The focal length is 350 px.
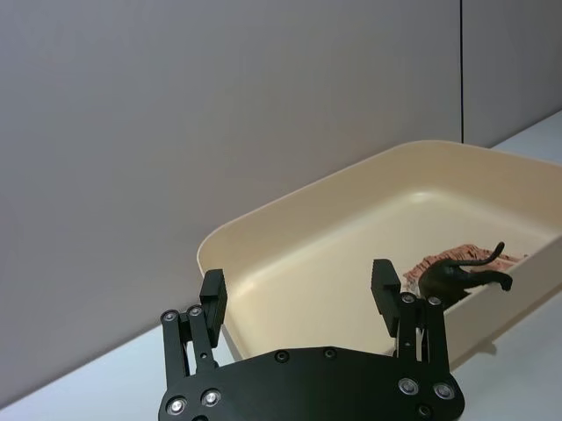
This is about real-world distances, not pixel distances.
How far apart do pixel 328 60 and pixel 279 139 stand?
0.359 feet

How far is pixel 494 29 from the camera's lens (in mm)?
527

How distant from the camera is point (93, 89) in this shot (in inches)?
11.77

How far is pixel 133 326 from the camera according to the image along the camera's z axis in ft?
1.303

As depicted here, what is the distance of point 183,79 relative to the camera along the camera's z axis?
333 mm

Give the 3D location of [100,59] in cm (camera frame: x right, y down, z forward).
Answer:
(-15.4, -13.1, 29.4)

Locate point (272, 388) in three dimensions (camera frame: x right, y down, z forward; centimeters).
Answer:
(-0.2, 5.3, 10.2)

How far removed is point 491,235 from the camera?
0.400m

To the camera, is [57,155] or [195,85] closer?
[57,155]

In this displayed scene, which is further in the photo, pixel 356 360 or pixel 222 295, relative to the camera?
pixel 222 295

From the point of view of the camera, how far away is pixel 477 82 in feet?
1.790

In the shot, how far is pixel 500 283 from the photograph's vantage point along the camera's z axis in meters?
0.230

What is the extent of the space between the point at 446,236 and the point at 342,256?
0.128 meters

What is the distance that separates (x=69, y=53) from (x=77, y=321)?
26.2cm

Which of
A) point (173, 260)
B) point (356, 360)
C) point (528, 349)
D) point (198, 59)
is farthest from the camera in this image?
point (173, 260)

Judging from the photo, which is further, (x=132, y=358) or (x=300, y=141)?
(x=300, y=141)

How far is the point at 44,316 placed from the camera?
344 mm

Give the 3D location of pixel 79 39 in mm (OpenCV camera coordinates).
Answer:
(-166, -142, 283)

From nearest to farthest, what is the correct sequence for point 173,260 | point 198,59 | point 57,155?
1. point 57,155
2. point 198,59
3. point 173,260

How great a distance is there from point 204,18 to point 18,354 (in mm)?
377

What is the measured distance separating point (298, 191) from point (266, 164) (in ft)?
0.164

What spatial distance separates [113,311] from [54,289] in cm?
6.5

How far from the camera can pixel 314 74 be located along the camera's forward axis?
40.1 centimetres
